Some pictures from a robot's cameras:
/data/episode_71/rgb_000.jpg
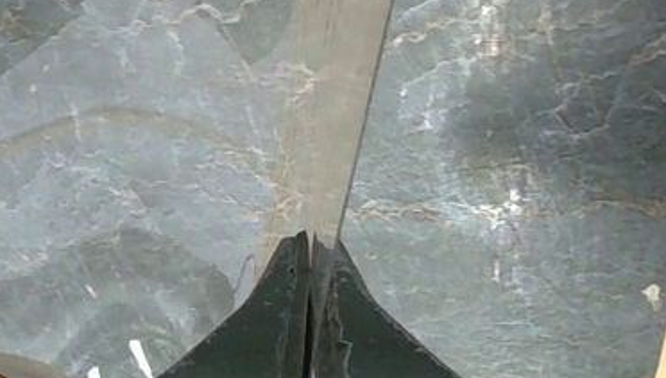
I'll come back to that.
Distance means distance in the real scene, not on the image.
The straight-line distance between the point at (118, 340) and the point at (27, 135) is 79 millimeters.
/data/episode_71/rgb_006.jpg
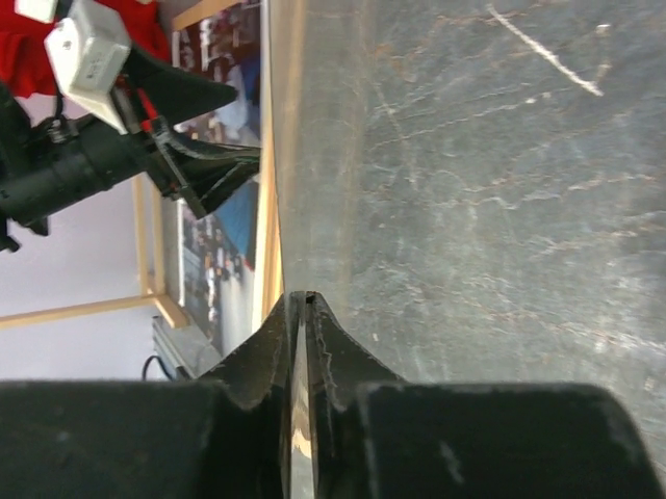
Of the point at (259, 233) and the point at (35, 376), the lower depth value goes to the point at (259, 233).
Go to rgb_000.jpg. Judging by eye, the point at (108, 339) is 280 millimeters from the camera.
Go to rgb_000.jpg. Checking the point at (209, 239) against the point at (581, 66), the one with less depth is the point at (581, 66).
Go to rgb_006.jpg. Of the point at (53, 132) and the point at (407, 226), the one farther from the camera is the point at (53, 132).
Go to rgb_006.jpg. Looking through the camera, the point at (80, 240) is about 805 millimeters away.
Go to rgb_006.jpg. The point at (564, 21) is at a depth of 181 millimeters.
